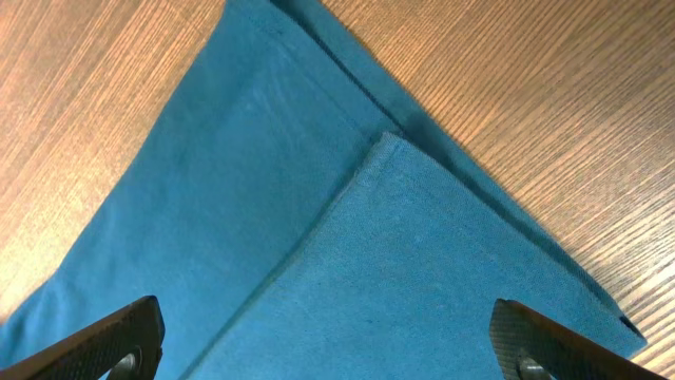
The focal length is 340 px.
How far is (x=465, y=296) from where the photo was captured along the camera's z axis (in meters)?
0.21

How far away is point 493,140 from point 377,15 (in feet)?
0.35

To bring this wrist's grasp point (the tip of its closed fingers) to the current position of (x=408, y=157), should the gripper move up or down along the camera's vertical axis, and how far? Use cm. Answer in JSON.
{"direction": "up", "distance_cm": 5.4}

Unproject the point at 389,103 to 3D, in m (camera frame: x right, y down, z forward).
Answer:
(0.035, -0.053, 0.215)

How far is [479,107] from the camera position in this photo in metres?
0.20

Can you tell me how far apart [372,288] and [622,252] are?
14.2 centimetres

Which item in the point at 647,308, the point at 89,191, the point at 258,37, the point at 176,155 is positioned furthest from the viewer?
the point at 89,191

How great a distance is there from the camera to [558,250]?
0.637ft

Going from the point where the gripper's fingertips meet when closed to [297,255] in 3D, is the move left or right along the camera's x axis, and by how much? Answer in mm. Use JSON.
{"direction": "left", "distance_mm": 25}

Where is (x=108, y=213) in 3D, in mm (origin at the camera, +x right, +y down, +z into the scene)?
(-193, 21, 290)

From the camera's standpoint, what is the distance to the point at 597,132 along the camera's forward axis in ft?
0.61

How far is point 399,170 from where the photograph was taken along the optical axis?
0.22 metres

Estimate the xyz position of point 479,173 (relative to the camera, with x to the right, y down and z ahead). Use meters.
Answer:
(0.087, -0.009, 0.204)

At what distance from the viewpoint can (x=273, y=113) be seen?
0.24 m

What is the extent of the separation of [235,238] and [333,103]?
0.12 meters

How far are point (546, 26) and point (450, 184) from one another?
101mm

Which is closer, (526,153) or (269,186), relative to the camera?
(526,153)

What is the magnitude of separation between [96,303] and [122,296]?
33 millimetres

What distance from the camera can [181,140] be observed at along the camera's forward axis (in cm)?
26.1

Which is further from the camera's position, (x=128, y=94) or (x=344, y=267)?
(x=128, y=94)

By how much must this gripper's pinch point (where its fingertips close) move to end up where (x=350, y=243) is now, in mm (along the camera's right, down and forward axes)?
(11, 1, 134)

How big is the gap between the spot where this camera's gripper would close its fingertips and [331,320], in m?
0.15

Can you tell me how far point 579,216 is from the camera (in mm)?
191

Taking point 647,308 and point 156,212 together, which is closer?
point 647,308

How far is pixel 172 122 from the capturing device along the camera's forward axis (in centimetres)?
26.3

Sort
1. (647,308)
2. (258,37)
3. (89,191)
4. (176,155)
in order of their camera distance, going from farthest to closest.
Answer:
1. (89,191)
2. (176,155)
3. (258,37)
4. (647,308)

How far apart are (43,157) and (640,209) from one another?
44.8 centimetres
